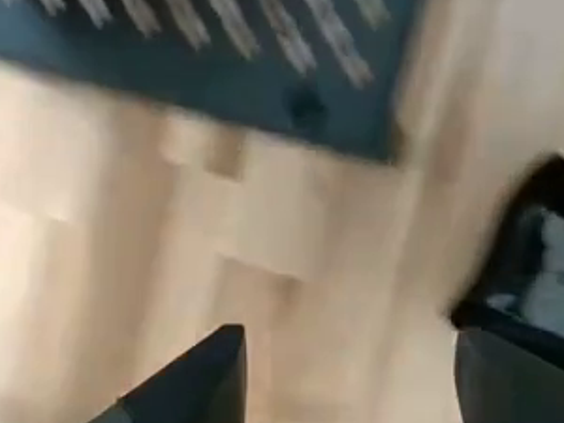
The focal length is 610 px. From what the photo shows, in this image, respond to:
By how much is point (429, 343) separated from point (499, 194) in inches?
3.17

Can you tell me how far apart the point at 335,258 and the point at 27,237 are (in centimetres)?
17.9

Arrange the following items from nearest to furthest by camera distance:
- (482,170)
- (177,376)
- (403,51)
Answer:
(177,376)
(403,51)
(482,170)

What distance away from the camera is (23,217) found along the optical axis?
0.354 meters

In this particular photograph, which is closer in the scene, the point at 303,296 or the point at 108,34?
the point at 108,34

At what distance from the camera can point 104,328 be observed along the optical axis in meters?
0.342

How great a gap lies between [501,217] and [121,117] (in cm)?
20.6

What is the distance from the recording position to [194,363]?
0.087m

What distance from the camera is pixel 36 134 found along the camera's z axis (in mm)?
351

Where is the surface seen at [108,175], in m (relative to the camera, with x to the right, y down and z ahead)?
(-0.095, -0.019, 0.341)

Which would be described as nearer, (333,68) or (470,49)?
(333,68)

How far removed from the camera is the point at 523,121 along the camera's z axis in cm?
28.7

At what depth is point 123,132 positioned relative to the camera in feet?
1.109

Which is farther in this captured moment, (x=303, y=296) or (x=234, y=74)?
(x=303, y=296)

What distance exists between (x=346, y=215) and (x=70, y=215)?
156 millimetres

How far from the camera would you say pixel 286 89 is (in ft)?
0.581

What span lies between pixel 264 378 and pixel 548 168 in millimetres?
177

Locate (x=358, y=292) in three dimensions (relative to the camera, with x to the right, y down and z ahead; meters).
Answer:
(0.039, 0.041, 0.307)

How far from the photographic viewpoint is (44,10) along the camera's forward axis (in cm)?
19.4

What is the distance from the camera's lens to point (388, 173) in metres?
0.303

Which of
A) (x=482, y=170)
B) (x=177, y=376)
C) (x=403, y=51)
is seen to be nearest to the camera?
(x=177, y=376)

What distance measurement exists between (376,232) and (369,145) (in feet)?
0.455

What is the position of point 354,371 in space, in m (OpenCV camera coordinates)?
(0.037, 0.082, 0.308)
